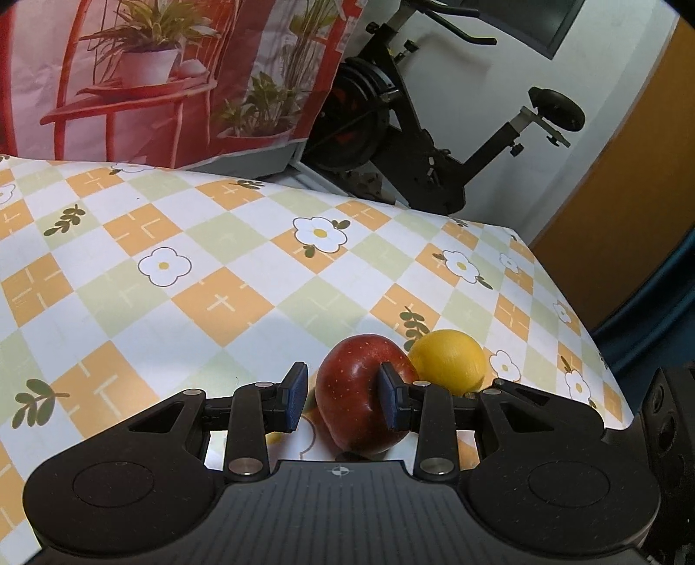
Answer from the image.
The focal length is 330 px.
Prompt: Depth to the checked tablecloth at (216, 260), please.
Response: 24.6cm.

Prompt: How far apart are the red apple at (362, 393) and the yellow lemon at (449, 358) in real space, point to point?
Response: 7.7cm.

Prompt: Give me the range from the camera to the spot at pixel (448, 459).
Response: 6.2cm.

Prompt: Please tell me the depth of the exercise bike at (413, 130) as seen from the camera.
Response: 104.0cm.

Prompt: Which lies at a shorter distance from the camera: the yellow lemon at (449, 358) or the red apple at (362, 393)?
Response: The red apple.

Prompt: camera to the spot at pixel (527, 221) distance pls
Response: 119.7cm.

